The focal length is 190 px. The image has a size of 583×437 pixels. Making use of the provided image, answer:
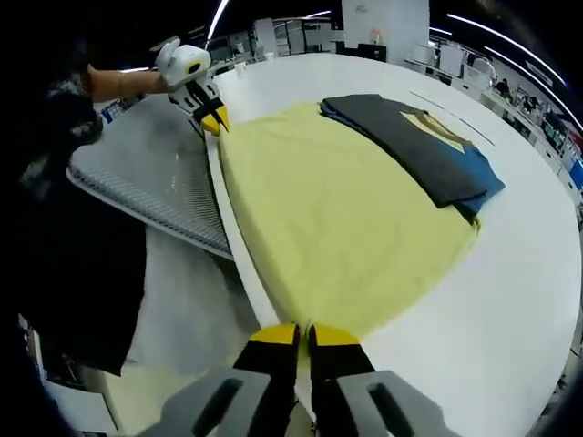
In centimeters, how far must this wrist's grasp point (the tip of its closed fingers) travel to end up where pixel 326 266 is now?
3.5

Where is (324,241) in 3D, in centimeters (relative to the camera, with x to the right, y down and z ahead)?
(1.9, 0.6, 15.2)

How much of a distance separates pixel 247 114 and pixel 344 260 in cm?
37.3

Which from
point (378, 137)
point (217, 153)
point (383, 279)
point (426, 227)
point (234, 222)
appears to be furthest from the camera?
point (217, 153)

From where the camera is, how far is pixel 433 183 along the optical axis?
18.1 cm

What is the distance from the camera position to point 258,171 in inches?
8.07

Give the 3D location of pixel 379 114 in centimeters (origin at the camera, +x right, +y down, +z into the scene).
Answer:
(14.1, -21.4, 27.5)

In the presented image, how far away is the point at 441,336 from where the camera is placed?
0.341ft

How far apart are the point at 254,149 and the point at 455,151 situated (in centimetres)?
30.9

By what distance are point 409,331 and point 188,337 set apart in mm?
186

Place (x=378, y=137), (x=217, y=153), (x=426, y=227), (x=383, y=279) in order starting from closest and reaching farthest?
(x=383, y=279) → (x=426, y=227) → (x=378, y=137) → (x=217, y=153)

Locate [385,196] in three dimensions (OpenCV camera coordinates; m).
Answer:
(0.083, -0.037, 0.173)

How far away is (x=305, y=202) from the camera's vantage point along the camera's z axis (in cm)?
17.6

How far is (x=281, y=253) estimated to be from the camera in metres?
0.147

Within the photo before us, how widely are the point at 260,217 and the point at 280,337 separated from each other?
0.349ft

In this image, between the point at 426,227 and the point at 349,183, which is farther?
the point at 349,183

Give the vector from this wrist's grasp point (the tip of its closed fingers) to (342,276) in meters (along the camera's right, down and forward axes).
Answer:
(0.019, -0.025, 0.007)

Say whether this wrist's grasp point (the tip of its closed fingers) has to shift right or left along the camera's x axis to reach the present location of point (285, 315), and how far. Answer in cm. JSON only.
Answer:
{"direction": "left", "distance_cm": 2.2}

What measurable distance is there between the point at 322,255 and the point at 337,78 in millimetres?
621

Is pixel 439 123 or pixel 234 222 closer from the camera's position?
pixel 234 222

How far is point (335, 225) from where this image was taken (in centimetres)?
15.9

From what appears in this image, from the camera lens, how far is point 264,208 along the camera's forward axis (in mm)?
174

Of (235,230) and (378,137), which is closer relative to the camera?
(235,230)

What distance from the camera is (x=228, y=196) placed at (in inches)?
8.05

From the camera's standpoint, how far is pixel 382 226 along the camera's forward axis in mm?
155

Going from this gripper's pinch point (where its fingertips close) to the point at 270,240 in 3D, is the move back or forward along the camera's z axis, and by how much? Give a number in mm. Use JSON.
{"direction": "forward", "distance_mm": 27}

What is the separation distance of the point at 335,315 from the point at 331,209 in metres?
0.091
